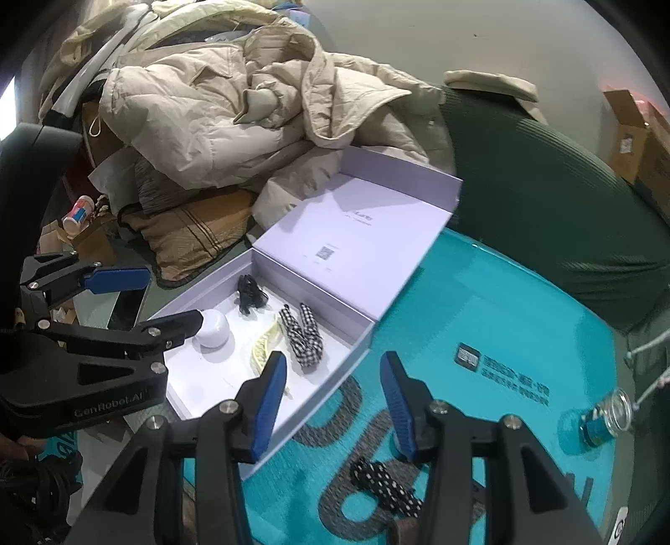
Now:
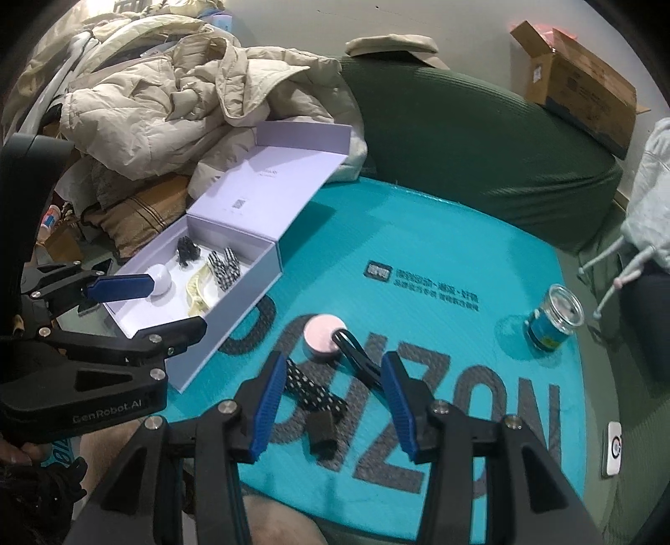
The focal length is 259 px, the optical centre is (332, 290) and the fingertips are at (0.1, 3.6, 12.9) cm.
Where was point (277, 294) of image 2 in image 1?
[364, 377]
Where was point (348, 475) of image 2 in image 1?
out of view
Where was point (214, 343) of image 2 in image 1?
[289, 429]
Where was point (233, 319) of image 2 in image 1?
[313, 403]
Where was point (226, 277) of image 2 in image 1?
[307, 349]
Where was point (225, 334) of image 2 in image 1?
[302, 420]
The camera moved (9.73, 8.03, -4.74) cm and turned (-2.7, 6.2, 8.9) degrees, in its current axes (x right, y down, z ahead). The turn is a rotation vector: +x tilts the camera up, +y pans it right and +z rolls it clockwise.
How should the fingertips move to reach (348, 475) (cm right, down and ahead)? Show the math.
In image 1: out of view, so can't triangulate
Estimated depth ~ 20.8 cm
Right of the camera ~ 1.6 cm
Down from the camera ~ 18.3 cm
Offset = (right, down, depth) - fingertips = (1.6, 18.3, 20.8) - (0.1, 3.6, 12.9) = (1.5, 14.7, 7.9) cm
Is that point where the fingertips would close? no
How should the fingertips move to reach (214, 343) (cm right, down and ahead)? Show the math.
In image 1: (289, 429)
Lens distortion: too large to triangulate
Estimated depth ~ 29.1 cm
Right of the camera ~ -14.6 cm
Down from the camera ~ 6.5 cm
Offset = (right, down, depth) - fingertips = (-14.6, 6.5, 29.1) - (0.1, 3.6, 12.9) = (-14.7, 2.9, 16.2) cm
Is that point where the fingertips would close? no
